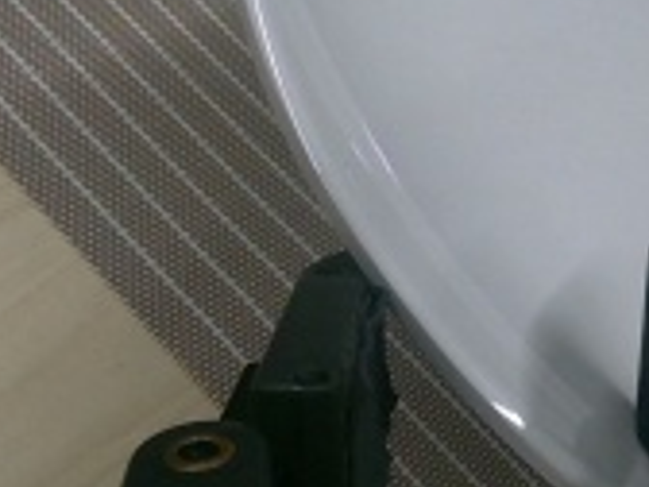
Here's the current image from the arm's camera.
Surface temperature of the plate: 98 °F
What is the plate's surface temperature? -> The plate's surface temperature is 98 °F.
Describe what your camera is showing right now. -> A shiny white plate rests on a brown placemat with pale stripes, over a light wood-look surface, with a black gripper finger near the plate's rim.
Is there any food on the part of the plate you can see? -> No, the visible part of the plate is empty.
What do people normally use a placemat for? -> A placemat is normally used to protect a table and mark out a place setting under dishes.
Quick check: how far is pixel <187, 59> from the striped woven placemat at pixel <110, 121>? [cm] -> 3.7 centimetres.
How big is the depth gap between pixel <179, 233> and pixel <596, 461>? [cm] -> 15.0 centimetres.
